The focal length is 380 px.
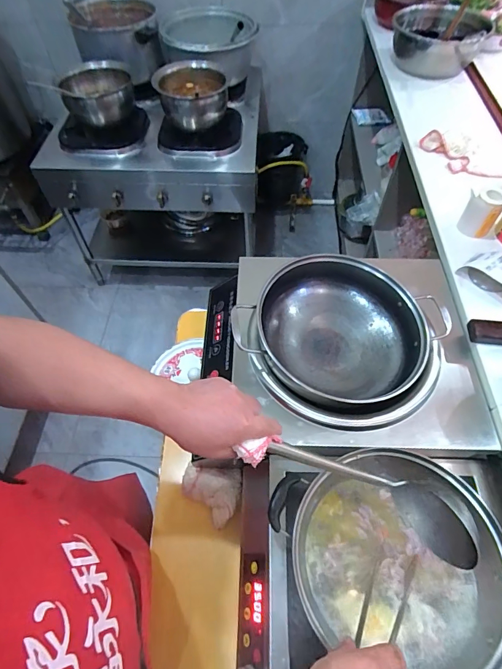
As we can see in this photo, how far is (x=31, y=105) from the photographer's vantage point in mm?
1708

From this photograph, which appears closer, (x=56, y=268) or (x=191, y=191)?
(x=191, y=191)

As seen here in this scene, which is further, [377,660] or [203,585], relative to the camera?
[203,585]

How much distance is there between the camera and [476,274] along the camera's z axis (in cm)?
74.7

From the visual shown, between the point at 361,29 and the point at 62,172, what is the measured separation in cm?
137.7

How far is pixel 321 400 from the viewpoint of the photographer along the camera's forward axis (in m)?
0.622

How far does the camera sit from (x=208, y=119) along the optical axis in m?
1.296

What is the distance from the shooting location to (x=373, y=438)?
0.599m

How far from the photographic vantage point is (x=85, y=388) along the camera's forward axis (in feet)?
1.360

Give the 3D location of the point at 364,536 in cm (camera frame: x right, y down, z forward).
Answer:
(16.4, 29.0, 54.8)

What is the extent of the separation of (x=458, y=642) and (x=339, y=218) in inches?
70.84

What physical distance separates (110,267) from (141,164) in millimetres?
676

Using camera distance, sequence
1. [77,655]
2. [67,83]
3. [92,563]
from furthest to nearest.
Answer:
1. [67,83]
2. [92,563]
3. [77,655]

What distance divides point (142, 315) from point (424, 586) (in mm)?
1576

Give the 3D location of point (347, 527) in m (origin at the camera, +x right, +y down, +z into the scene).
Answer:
(0.141, 0.282, 0.555)

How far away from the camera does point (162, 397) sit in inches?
17.43

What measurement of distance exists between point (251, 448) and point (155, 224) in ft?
5.008

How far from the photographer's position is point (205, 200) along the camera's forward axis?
4.533 feet

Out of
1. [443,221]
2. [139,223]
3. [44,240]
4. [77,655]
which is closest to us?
[77,655]

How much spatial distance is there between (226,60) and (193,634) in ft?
5.527

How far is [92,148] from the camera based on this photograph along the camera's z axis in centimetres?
134.4

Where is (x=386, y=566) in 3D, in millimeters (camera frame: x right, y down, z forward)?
(187, 320, 523)
